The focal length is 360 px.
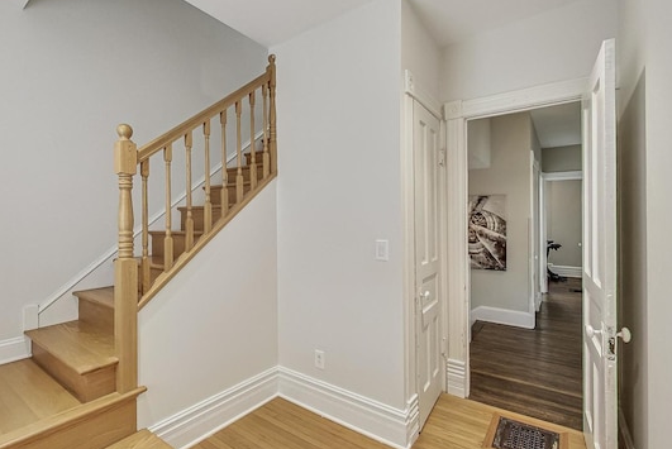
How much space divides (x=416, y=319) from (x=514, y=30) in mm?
2054

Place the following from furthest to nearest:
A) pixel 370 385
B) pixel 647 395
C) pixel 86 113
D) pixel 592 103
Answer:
pixel 86 113, pixel 370 385, pixel 592 103, pixel 647 395

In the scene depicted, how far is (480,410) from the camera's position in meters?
2.51

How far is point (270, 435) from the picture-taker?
2174 mm

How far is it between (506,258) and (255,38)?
13.0ft

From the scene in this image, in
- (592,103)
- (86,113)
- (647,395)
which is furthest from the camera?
(86,113)

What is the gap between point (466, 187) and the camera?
2.76 m

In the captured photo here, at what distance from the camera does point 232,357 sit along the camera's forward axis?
237 cm

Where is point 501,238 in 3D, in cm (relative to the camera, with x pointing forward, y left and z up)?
(479, -217, -19)

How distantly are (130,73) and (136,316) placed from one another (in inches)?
84.5

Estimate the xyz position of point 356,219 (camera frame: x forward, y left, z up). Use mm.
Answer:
(2311, -125, 29)

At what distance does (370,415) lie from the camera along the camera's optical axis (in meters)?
2.21

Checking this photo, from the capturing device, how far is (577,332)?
14.5ft

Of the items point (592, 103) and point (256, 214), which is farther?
point (256, 214)

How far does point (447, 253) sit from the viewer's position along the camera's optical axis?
278cm

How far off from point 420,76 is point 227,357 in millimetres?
2262

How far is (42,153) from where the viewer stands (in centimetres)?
241

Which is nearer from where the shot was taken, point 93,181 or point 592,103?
point 592,103

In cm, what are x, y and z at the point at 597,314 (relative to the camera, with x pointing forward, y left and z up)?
(173, -124, -43)

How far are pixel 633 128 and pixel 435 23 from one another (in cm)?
136

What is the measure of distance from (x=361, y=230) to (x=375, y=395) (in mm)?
1042

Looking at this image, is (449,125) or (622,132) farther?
(449,125)

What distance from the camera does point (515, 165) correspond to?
473 cm
